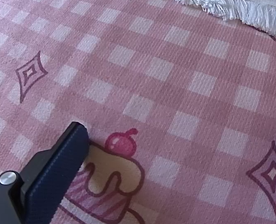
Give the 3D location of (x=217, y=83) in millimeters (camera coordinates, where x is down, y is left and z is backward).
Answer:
(-14, -39, -121)

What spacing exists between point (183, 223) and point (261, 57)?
94 millimetres

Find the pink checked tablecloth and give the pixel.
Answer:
[188, 67]

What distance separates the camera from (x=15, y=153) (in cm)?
12.4

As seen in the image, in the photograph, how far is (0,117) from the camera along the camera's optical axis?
0.444 feet

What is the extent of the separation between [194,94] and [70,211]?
3.24 inches

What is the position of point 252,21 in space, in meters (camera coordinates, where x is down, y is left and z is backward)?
(-0.052, -0.067, -0.130)

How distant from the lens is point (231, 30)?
13.2 cm

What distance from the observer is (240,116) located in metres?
0.112

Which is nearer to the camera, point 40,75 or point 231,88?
point 231,88

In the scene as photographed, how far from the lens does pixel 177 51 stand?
0.436ft

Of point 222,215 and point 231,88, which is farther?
point 231,88

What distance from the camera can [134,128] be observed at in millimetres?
120

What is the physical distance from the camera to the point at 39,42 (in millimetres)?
153

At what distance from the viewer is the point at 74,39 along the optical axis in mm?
149

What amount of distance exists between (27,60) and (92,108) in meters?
0.059

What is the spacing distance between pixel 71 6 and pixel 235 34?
0.112m

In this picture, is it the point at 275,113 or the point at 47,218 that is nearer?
the point at 47,218
